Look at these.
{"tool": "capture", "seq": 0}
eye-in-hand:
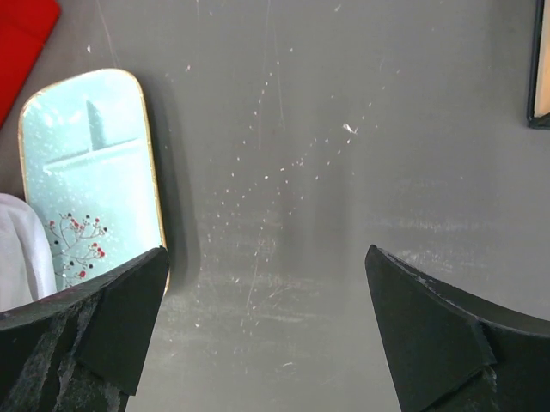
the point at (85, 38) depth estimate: 33.9 centimetres
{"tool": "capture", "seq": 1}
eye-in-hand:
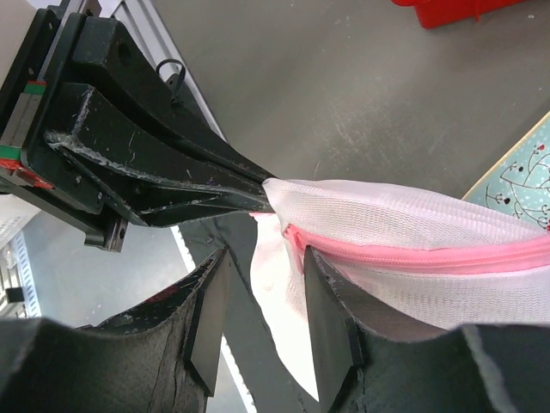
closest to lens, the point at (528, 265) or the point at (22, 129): the point at (22, 129)
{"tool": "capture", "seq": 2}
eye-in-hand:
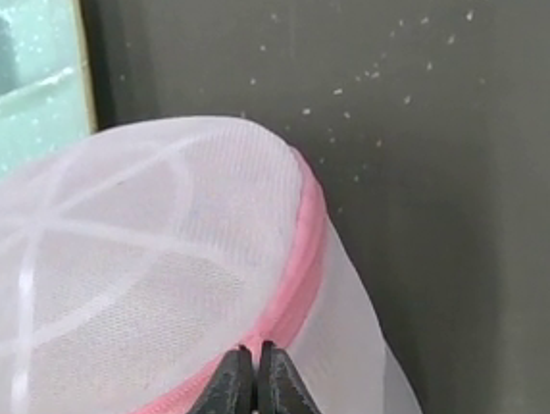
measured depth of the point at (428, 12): 31.2 centimetres
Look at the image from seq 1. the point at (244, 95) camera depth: 40.4 centimetres
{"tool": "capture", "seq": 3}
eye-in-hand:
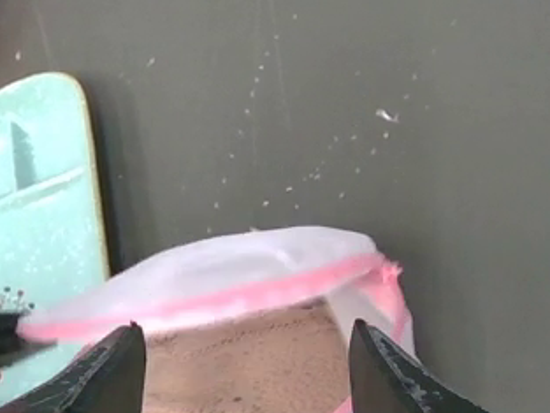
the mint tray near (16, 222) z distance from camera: 44.2 centimetres
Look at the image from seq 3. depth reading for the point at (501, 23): 36.8 centimetres
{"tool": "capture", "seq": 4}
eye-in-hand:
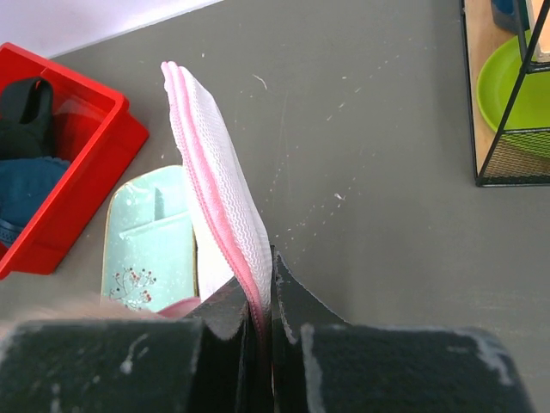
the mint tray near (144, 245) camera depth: 43.4 centimetres
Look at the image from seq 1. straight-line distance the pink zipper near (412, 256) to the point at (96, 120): 12.3 centimetres
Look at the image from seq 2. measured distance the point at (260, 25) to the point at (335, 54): 4.1 centimetres
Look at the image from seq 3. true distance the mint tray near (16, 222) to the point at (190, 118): 13.3 centimetres
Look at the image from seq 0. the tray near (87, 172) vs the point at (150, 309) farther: the tray near (87, 172)
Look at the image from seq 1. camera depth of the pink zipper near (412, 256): 12.8 centimetres
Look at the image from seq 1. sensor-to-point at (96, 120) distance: 11.0 centimetres
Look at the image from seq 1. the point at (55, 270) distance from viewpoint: 57.1 centimetres
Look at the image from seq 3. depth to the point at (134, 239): 41.8 centimetres
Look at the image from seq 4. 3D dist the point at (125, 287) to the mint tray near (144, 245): 5.5 centimetres
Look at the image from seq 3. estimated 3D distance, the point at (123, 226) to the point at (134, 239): 1.2 centimetres
